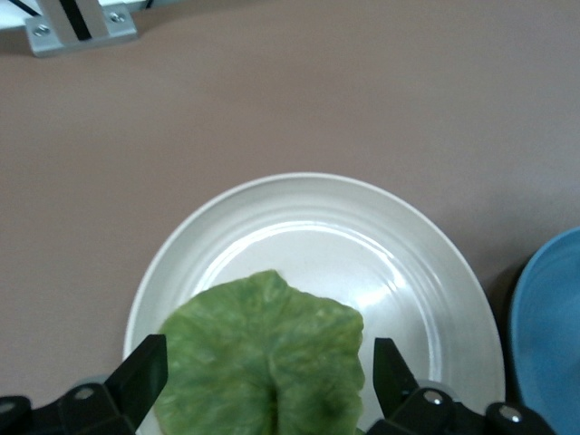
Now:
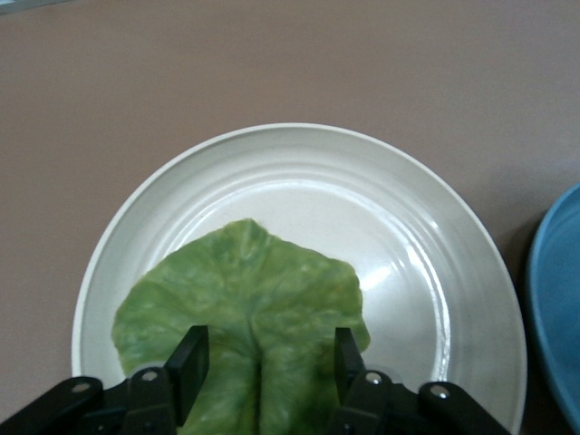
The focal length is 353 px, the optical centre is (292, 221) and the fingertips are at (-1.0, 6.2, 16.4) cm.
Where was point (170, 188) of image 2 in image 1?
[203, 228]
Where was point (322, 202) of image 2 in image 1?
[333, 242]
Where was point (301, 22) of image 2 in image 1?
[316, 70]
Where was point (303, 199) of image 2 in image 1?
[317, 239]
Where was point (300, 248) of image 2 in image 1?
[316, 297]
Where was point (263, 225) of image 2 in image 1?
[283, 273]
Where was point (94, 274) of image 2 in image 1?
[141, 302]
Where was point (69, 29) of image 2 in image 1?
[112, 72]
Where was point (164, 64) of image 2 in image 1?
[195, 108]
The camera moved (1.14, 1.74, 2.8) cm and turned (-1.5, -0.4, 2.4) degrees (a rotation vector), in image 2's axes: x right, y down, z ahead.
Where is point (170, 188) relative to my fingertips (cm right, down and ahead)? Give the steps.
In image 1: (203, 228)
Lens distortion: small
Without the rotation = (203, 228) rotated by (1.5, 0.4, -2.4) degrees = (206, 222)
Parallax in x = 206 − 170 = 36 px
Pixels from centre = 206 − 292 = -86 px
Depth = (focal length × move right − pixels from centre × move ahead) / parallax = (353 × 1.14 − (-86) × 2.8) / 36 = (402.42 − (-240.8)) / 36 = 643.22 / 36 = 17.9 cm
Right of the camera = (x − centre x) × depth / focal length = (170 − 292) × 17.9 / 353 = -6.2 cm
Down from the camera = (y − centre y) × depth / focal length = (188 − 221) × 17.9 / 353 = -1.7 cm
Offset = (right, down, depth) − fingertips = (-6.2, -1.7, 17.9) − (-1.0, 6.2, 16.4) = (-5.2, -7.9, 1.5) cm
Would the fingertips close on that exact spot? no
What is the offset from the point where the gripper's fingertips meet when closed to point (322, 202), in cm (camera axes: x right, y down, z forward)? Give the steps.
In image 1: (333, 242)
Lens distortion: small
Without the rotation = (333, 242) rotated by (1.5, 0.4, -2.4) degrees = (336, 231)
Parallax in y = 231 − 202 = 29 px
Pixels from centre = 231 − 221 = 10 px
Depth = (focal length × move down − pixels from centre × move ahead) / parallax = (353 × 1.74 − 10 × 2.8) / 29 = (614.22 − 28) / 29 = 586.22 / 29 = 20.2 cm
Right of the camera = (x − centre x) × depth / focal length = (322 − 292) × 20.2 / 353 = 1.7 cm
Down from the camera = (y − centre y) × depth / focal length = (202 − 221) × 20.2 / 353 = -1.1 cm
Offset = (right, down, depth) − fingertips = (1.7, -1.1, 20.2) − (-1.0, 6.2, 16.4) = (2.7, -7.3, 3.8) cm
Would the fingertips close on that exact spot? no
